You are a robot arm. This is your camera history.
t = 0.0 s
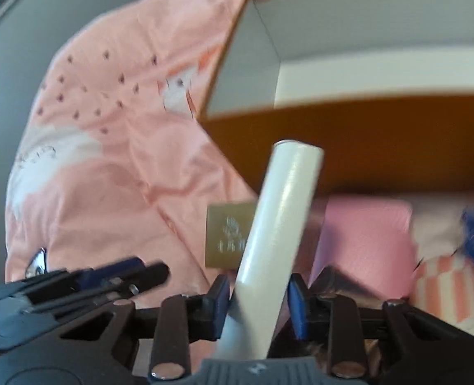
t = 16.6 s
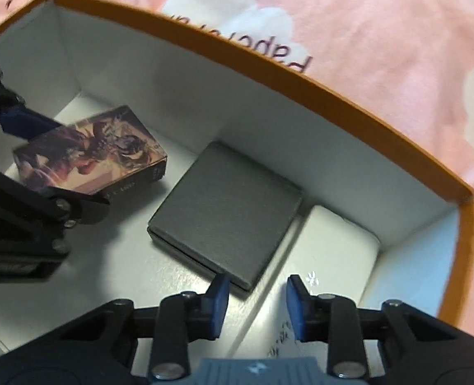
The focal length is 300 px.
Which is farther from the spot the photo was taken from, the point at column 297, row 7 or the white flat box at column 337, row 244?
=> point at column 297, row 7
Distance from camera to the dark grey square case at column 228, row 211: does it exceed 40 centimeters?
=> No
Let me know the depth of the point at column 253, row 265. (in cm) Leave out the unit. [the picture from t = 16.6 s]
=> 17.2
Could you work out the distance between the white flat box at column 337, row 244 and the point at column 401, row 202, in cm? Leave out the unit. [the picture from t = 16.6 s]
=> 5.2
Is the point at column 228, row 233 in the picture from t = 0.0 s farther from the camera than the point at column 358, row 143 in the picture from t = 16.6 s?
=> Yes
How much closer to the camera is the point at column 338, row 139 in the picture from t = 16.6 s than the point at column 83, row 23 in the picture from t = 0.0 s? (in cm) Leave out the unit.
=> 107.8
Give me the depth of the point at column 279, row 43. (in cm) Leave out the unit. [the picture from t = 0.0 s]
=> 36.6
